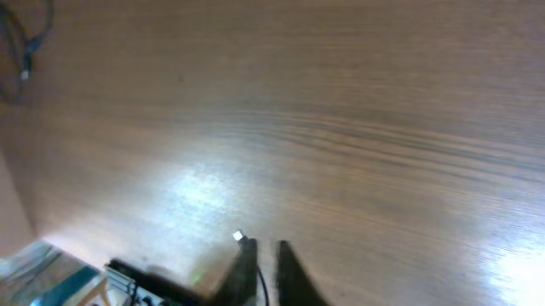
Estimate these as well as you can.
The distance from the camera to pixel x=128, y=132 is 43 cm.
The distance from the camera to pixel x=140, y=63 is 37 cm.
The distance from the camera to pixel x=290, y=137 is 31 cm.
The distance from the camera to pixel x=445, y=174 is 25 cm.
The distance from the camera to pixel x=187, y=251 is 46 cm.
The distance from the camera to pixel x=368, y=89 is 25 cm.
